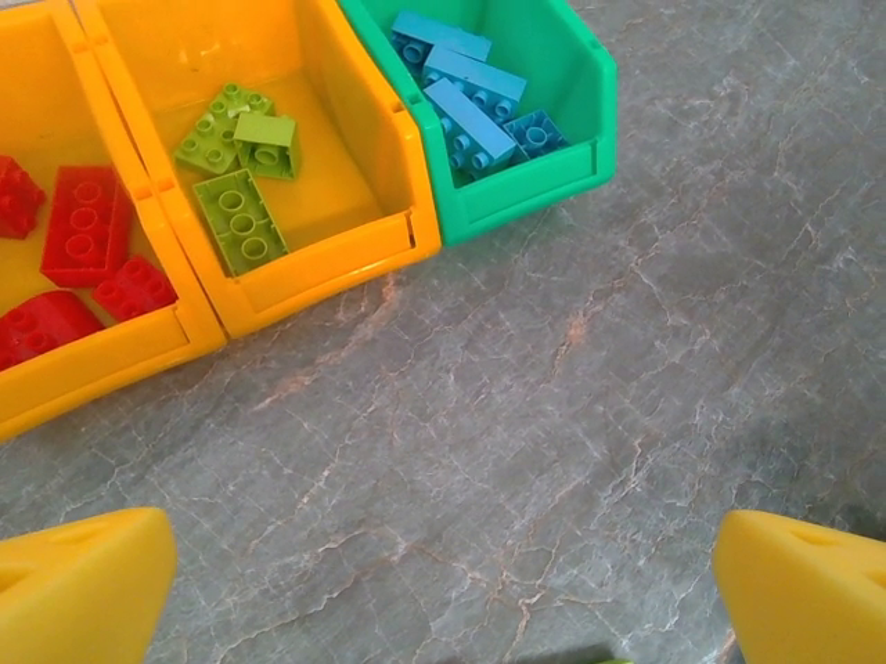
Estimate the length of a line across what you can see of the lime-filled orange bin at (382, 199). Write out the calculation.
Real size ≈ 12.0 cm
Opposite edges: (150, 174), (380, 72)
Size in pixels = √((380 - 150)² + (174 - 72)²) = 252 px
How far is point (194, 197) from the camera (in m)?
0.309
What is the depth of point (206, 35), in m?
0.306
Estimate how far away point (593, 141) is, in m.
0.315
